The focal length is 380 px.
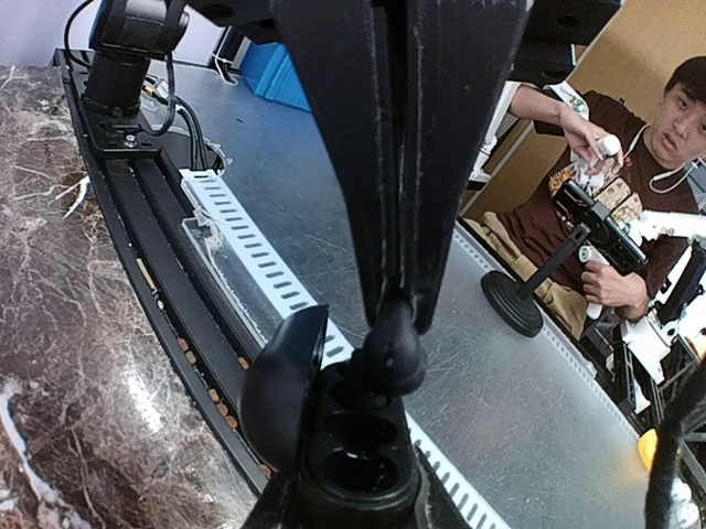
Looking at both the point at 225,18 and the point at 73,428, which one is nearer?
the point at 225,18

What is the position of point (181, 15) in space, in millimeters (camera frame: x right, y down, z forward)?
(-150, -230, 274)

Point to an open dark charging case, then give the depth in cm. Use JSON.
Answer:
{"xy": [356, 452], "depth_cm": 6.9}

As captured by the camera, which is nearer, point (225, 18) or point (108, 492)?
point (225, 18)

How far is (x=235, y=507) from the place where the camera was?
15.3 centimetres

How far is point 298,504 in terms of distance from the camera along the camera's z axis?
0.063 meters

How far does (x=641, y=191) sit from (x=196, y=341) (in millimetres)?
801

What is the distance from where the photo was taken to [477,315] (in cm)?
41.6

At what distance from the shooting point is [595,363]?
546 mm

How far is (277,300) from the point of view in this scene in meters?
0.273

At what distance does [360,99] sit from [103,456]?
180mm

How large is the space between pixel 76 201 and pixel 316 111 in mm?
258

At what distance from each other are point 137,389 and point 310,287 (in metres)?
0.162

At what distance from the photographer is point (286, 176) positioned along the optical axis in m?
0.419

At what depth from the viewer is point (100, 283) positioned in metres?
0.201

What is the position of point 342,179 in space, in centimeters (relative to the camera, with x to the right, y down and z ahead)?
(0.0, -1.7, 7.1)

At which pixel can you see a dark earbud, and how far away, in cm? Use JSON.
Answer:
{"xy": [388, 351], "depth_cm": 7.4}

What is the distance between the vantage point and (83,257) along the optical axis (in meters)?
0.205

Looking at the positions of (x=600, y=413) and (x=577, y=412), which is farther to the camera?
(x=600, y=413)
